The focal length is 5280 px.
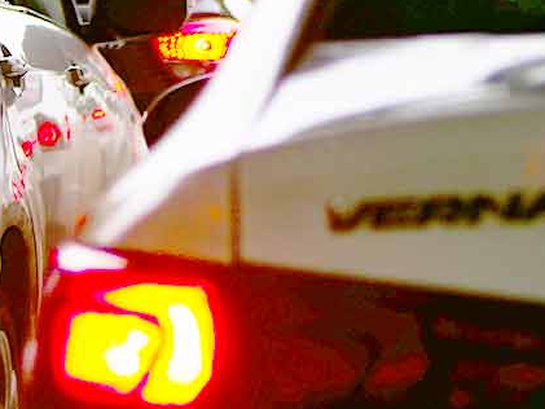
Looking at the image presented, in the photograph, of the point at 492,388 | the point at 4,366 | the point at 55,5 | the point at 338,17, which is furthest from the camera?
the point at 55,5

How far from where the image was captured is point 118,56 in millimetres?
19461

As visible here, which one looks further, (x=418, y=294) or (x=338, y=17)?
(x=338, y=17)

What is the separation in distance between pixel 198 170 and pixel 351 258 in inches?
8.4

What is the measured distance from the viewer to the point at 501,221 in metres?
4.76

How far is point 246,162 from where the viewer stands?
4.92m

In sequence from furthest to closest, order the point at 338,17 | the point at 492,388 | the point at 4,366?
the point at 4,366, the point at 338,17, the point at 492,388

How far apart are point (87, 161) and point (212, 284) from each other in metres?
8.40

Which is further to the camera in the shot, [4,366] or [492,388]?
[4,366]

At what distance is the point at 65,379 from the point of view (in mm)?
5166

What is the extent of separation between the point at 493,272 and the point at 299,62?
2.26ft

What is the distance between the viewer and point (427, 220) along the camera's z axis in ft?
15.8

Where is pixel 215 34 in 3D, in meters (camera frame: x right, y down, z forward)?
(-0.22, -0.64, 19.97)

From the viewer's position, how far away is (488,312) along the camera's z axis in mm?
4784

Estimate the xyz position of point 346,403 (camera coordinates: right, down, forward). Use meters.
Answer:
(0.07, 0.18, 4.83)

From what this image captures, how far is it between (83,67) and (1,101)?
2250mm

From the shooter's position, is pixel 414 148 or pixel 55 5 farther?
pixel 55 5

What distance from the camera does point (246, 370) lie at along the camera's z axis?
16.1 ft

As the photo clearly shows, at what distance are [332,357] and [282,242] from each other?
12 cm

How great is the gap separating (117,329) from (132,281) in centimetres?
8

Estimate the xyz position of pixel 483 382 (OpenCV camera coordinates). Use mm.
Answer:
(191, 161, 4790)

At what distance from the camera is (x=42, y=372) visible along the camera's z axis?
5.24m

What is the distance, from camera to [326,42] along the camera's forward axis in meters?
5.56
